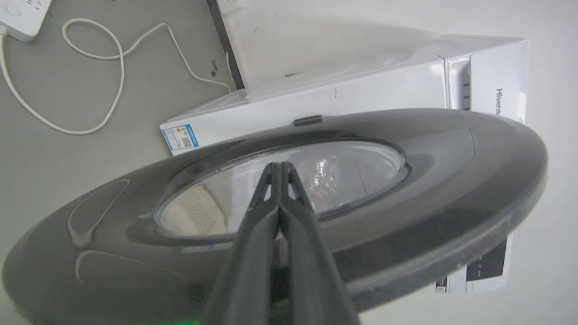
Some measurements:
Relative to the camera, the spot at pixel column 267, row 115 sits at a depth of 0.635 m.
Measured from the camera, the closer of the spot at pixel column 261, row 105 and the spot at pixel column 211, row 97 is the spot at pixel column 261, row 105.
The spot at pixel column 149, row 77 is farther from the camera than the spot at pixel column 54, row 159 by 0.222 m.
The distance separating the spot at pixel column 211, row 97 and the spot at pixel column 54, row 159 is roughly 0.566 m.
When the spot at pixel column 216, row 77 and the spot at pixel column 102, row 125 are compared by camera distance, the farther is the spot at pixel column 216, row 77.
The distance separating the spot at pixel column 261, row 105 and the spot at pixel column 216, row 77 is roughly 0.460 m.
